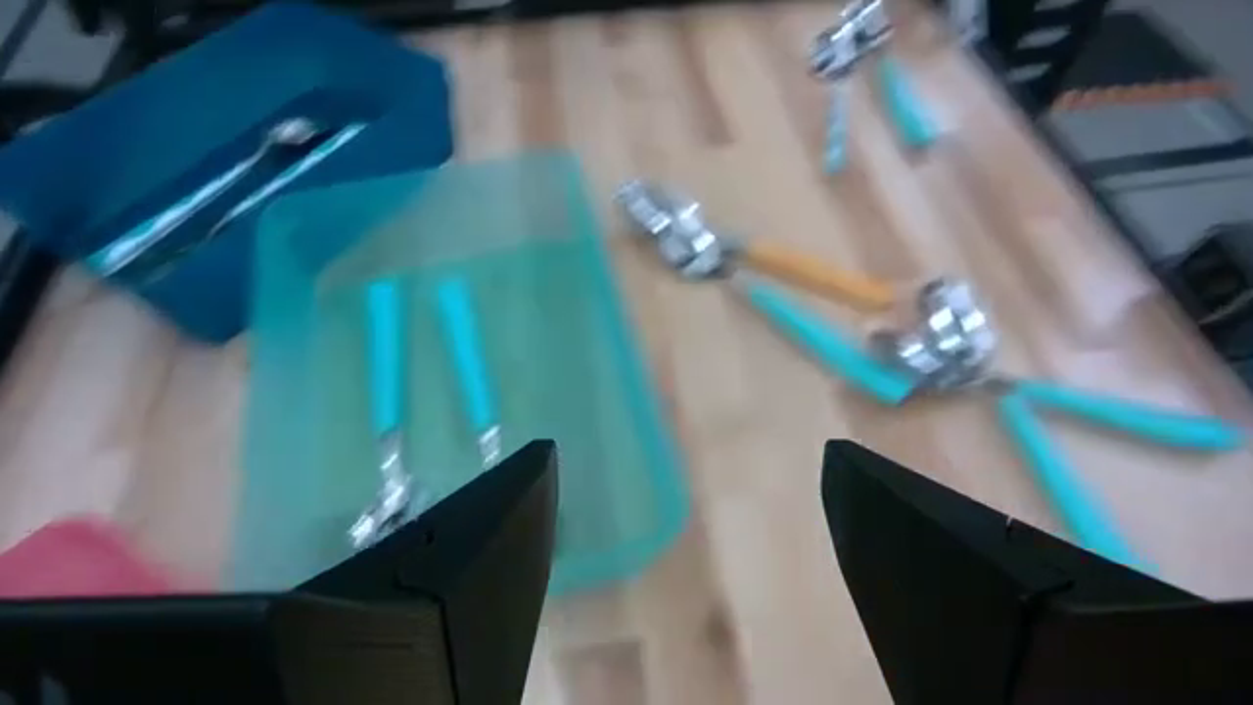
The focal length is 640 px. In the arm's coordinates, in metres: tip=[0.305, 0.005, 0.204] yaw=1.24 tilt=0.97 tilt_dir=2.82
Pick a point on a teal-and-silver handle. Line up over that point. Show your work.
Teal-and-silver handle: at (1177, 429)
Going straight down, the gripper lands at: (666, 678)
Error right in the picture ≈ 0.279 m
Error up in the picture ≈ 0.117 m
Picture right, in the arm's axes = (cos(yaw), sin(yaw)) = (cos(1.24), sin(1.24)) = (0.325, 0.946)
Picture up, in the arm's axes = (-sin(yaw), cos(yaw)) = (-0.946, 0.325)
Move = error right × picture right + error up × picture up = 0.279 × (0.325, 0.946) + 0.117 × (-0.946, 0.325) = (-0.020, 0.302) m
New position = tip + move = (0.305, 0.005) + (-0.020, 0.302) = (0.285, 0.307) m
Length of the move = √((-0.020)² + 0.302²) = 0.303 m
Already lined up (within 0.02 m)? 0.303 ≥ 0.02, so no
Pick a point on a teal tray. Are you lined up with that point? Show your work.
Teal tray: at (490, 224)
Going straight down, the gripper lands at: (666, 678)
Error right in the picture ≈ -0.108 m
Error up in the picture ≈ 0.269 m
Picture right, in the arm's axes = (cos(yaw), sin(yaw)) = (cos(1.24), sin(1.24)) = (0.325, 0.946)
Picture up, in the arm's axes = (-sin(yaw), cos(yaw)) = (-0.946, 0.325)
Move = error right × picture right + error up × picture up = -0.108 × (0.325, 0.946) + 0.269 × (-0.946, 0.325) = (-0.290, -0.015) m
New position = tip + move = (0.305, 0.005) + (-0.290, -0.015) = (0.015, -0.010) m
Length of the move = √((-0.290)² + (-0.015)²) = 0.290 m
Lined up (within 0.02 m)? 0.290 ≥ 0.02, so no
